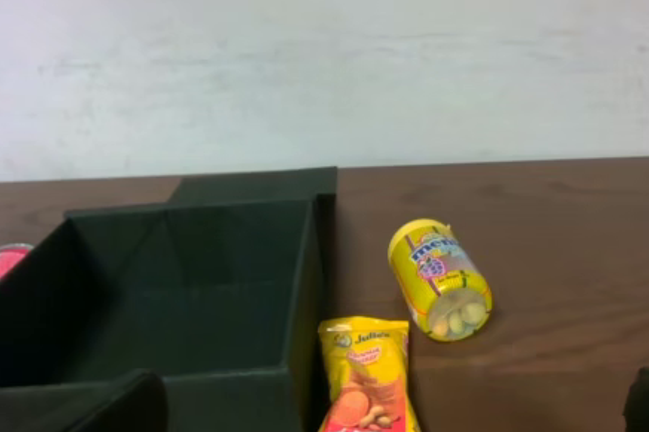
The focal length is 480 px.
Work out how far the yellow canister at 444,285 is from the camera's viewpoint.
31.2 centimeters.

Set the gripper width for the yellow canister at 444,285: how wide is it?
5.1 centimeters.

